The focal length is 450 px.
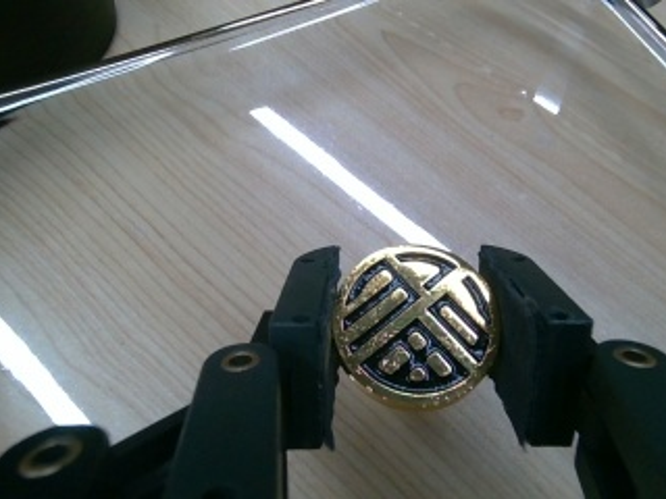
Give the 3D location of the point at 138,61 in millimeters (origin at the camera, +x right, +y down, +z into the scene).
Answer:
(-76, -74, 184)

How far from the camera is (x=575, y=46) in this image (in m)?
0.175

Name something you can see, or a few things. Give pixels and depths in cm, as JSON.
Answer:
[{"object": "round gold knob", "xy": [413, 323], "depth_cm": 8.6}]

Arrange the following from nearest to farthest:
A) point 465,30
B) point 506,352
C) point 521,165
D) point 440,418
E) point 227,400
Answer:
1. point 227,400
2. point 506,352
3. point 440,418
4. point 521,165
5. point 465,30

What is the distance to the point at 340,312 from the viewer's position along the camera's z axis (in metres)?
0.088

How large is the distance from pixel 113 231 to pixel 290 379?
0.349ft

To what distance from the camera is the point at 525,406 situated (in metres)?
0.074

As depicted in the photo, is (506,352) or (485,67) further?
(485,67)

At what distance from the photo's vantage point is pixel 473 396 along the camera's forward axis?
0.412 ft

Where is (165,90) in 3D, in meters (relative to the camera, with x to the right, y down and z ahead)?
(-0.063, -0.060, 0.177)

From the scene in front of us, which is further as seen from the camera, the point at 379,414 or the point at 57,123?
the point at 57,123

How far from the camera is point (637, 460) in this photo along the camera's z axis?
5.1 cm

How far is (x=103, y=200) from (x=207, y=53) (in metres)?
0.072

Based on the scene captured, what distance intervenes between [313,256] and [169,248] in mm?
70

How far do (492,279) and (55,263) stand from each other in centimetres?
13.5

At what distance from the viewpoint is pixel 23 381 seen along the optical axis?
5.36 inches

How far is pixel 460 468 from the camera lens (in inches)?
4.66

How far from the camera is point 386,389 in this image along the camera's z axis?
82 millimetres
